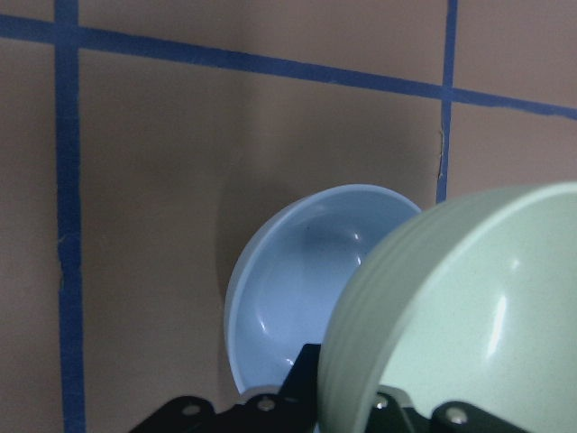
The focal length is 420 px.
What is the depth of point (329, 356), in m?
0.117
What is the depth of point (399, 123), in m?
0.283
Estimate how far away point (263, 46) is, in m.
0.234
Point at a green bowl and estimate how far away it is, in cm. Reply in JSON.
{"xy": [457, 310], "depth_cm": 14.9}
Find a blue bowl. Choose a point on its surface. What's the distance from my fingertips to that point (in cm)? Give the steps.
Where the fingertips would meet: at (323, 368), depth ≈ 16.0 cm
Blue bowl: at (297, 263), depth ≈ 24.3 cm
Ahead = object depth − fingertip depth = 24.3 − 16.0 = 8.3 cm
Right of the fingertips ≈ -0.8 cm
Down from the fingertips ≈ -3.1 cm
Total distance = √(ahead² + right² + down²) = √(8.3² + (-0.8)² + (-3.1)²) = 8.9 cm
